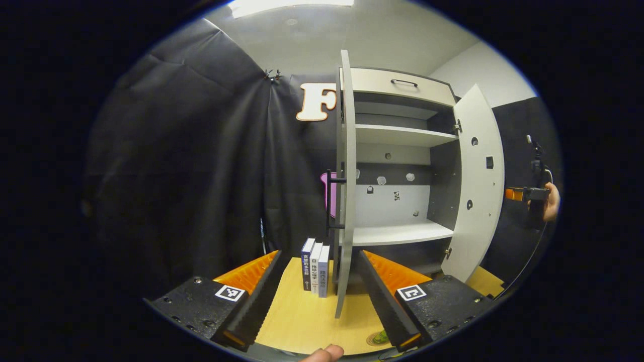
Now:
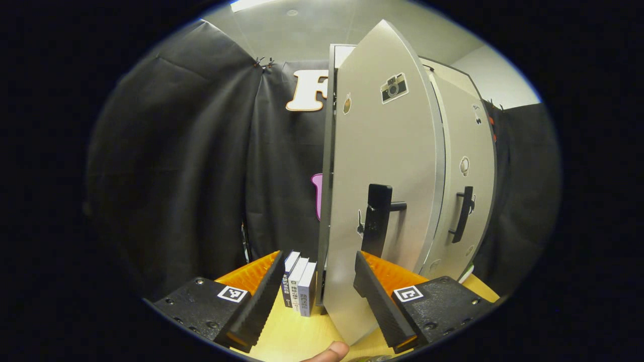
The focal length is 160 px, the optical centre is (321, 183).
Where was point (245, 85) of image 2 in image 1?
[259, 97]
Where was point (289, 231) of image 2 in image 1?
[301, 223]
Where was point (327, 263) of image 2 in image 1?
[342, 238]
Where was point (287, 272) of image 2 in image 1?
[308, 254]
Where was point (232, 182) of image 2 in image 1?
[253, 182]
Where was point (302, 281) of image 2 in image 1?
[321, 259]
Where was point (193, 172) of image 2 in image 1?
[224, 172]
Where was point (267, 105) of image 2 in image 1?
[278, 114]
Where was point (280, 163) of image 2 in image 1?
[293, 165]
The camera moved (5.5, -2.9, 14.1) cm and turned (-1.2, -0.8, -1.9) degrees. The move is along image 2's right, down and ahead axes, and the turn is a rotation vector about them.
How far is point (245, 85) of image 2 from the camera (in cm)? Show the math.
Match in image 1: (259, 97)
Lens distortion: too large to triangulate
Depth ≈ 59.7 cm
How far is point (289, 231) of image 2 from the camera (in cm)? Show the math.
Match in image 1: (301, 223)
Lens distortion: too large to triangulate
Depth ≈ 76.6 cm
